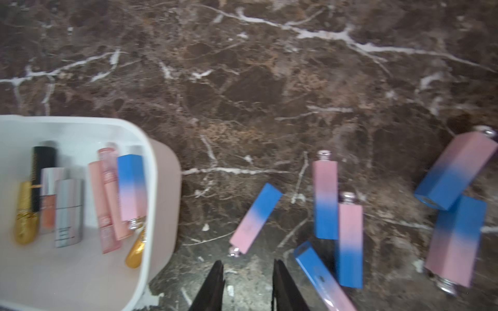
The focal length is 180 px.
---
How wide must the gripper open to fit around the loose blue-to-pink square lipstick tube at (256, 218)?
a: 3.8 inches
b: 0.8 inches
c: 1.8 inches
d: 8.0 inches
b
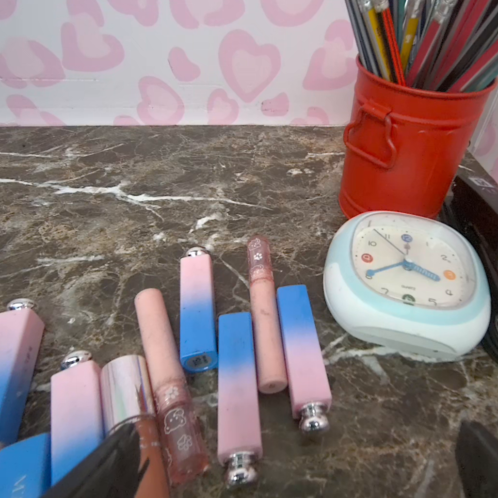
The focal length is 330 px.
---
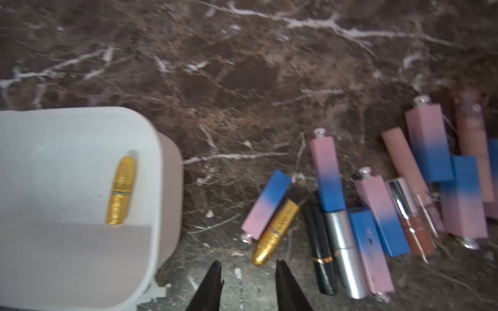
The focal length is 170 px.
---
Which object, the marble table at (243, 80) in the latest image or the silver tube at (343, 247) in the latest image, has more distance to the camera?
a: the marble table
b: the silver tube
a
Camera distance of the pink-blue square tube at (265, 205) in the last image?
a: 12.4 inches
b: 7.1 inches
b
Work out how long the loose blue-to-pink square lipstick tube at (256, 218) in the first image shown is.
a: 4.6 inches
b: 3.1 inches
b
